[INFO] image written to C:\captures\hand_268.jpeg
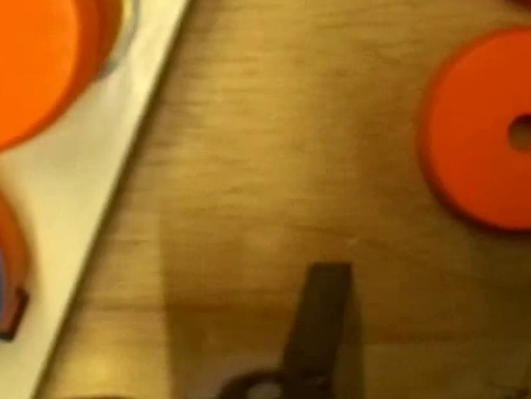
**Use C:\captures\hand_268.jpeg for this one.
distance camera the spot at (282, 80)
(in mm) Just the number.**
171

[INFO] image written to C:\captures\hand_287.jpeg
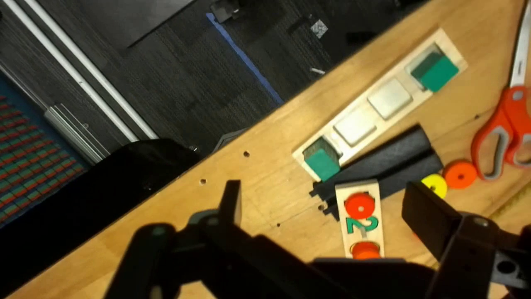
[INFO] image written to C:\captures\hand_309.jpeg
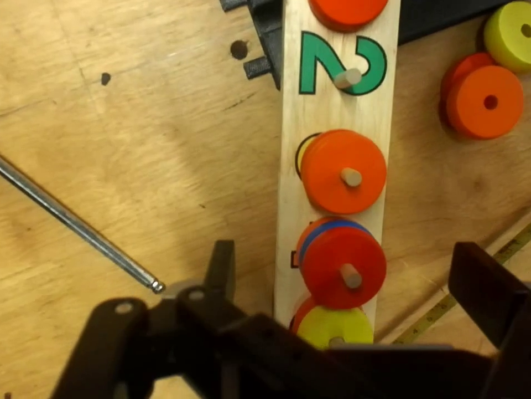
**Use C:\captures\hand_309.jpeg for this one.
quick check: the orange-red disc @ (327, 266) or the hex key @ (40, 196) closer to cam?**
orange-red disc

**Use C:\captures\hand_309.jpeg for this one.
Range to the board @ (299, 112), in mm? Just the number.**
191

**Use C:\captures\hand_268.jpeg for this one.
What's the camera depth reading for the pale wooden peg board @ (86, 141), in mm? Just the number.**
154

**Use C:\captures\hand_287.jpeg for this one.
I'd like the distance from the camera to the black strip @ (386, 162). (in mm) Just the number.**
383

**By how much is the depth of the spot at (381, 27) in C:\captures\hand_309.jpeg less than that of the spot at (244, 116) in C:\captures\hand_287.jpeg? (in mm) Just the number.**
1173

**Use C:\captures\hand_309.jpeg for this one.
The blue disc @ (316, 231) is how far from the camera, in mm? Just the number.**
184

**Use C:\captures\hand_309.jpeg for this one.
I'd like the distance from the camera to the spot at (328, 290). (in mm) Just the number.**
177

